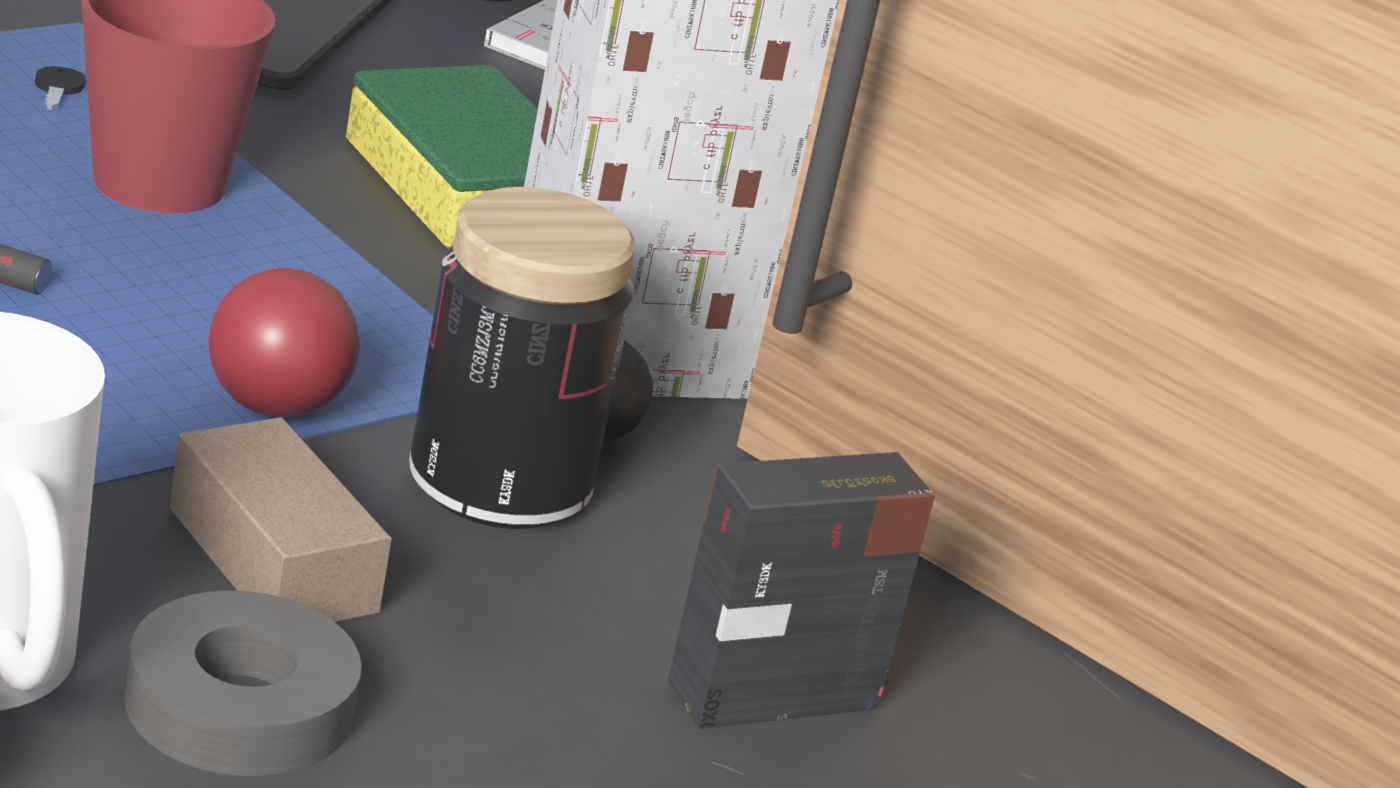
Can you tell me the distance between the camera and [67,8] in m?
1.337

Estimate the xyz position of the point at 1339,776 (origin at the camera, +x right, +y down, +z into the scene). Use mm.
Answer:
(213, 128, 963)

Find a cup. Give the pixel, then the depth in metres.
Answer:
[170, 95], 1.142 metres

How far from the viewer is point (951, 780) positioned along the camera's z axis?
0.941 metres

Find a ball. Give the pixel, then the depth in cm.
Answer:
(284,343), 102.1 cm

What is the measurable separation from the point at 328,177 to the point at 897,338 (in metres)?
0.315

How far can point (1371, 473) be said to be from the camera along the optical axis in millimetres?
924

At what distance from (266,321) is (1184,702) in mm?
348

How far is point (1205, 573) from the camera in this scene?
0.975 metres

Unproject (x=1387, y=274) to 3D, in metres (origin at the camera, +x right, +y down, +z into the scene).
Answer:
(0.215, -0.037, 0.901)

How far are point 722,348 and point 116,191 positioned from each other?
0.260 metres

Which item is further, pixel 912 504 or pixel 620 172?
pixel 620 172

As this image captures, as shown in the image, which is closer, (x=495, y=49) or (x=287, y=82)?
(x=287, y=82)

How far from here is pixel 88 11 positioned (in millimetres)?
1142

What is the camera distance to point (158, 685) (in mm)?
873

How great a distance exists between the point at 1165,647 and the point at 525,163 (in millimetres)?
366

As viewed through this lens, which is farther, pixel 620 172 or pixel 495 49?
pixel 495 49

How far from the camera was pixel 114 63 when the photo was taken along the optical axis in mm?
1140

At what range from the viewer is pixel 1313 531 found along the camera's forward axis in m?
0.944
